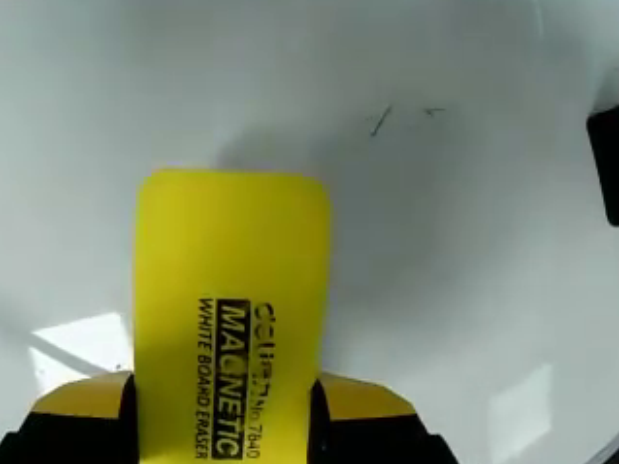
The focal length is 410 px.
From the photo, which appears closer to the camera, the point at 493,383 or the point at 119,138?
the point at 119,138

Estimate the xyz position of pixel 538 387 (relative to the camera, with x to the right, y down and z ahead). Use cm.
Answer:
(13.7, 8.9, 19.8)

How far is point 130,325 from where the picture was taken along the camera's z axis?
0.516 ft

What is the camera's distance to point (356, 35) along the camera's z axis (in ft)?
0.60

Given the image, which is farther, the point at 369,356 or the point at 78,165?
the point at 369,356

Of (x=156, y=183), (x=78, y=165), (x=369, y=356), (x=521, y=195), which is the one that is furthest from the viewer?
(x=521, y=195)

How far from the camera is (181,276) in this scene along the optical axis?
0.09m

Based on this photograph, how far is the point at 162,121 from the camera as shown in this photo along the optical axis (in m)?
0.16

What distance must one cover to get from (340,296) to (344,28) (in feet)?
0.41

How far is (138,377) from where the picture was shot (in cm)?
8.7

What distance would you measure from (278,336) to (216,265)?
2.3 cm

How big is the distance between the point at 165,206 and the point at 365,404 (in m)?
0.07

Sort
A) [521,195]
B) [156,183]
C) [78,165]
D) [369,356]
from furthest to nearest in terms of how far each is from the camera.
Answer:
[521,195], [369,356], [78,165], [156,183]

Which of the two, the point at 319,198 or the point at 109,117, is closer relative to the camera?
the point at 319,198

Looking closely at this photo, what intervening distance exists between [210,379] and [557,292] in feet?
0.66

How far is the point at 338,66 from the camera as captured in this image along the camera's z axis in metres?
0.18

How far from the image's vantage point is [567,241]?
205mm

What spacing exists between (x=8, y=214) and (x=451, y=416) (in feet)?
0.77

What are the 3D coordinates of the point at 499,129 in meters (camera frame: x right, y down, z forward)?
(0.104, -0.051, 0.198)

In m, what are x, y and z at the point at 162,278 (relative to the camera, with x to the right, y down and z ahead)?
(-0.033, 0.011, 0.088)

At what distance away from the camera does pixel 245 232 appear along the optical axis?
0.307 ft

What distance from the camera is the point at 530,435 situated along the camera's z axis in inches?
7.78

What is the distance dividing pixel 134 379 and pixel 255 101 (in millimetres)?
127
